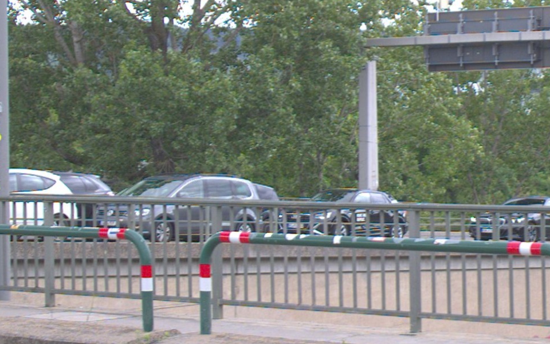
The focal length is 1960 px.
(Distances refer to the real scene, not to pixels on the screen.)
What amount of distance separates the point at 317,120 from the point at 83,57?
419 inches

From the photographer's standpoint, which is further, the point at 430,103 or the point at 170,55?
the point at 430,103

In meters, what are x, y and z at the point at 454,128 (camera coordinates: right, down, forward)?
(6.95, -1.68, 75.70)

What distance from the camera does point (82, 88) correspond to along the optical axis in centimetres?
6861

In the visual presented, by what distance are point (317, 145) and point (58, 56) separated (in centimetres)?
898

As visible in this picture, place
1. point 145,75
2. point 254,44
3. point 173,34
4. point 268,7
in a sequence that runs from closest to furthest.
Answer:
point 145,75
point 268,7
point 173,34
point 254,44

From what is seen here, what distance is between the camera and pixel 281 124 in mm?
63129

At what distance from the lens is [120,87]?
61.6 metres

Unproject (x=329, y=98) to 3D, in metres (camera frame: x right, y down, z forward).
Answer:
(1.81, -2.40, 64.98)

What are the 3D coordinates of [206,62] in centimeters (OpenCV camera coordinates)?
(-214, -340, 6132)

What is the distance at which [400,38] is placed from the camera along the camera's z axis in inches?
3023

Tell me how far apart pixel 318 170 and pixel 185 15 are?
42.2ft

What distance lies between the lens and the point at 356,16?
214ft

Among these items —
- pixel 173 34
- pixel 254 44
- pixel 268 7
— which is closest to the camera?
pixel 268 7

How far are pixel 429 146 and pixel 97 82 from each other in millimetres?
18756

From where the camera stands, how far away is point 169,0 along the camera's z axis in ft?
208

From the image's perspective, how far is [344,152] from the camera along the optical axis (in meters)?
74.0

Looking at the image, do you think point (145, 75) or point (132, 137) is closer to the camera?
point (145, 75)

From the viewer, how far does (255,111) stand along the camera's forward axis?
6303 cm

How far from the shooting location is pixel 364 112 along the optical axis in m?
76.8

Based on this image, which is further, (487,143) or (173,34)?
(487,143)

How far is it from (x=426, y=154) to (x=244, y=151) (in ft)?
50.2

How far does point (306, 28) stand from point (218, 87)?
3586 mm
